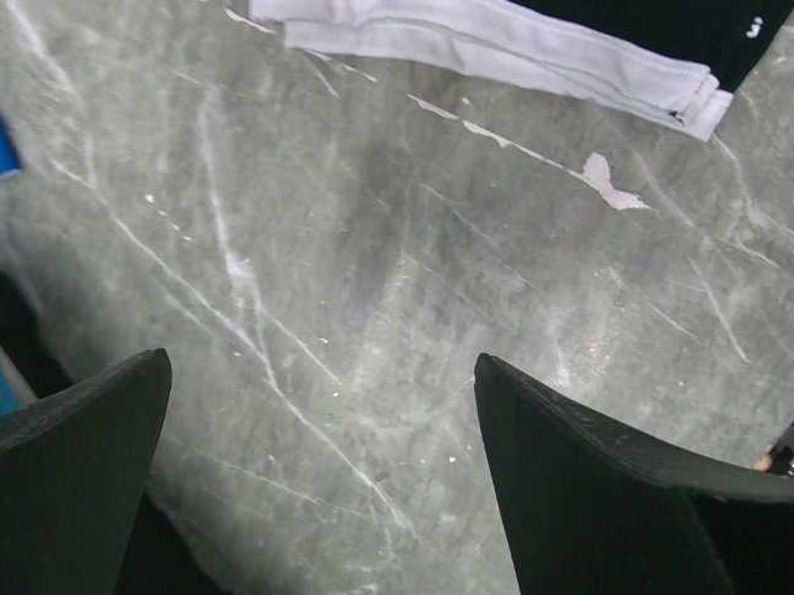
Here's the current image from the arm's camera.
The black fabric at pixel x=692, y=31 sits 0.197 m from the gripper's fingertips.
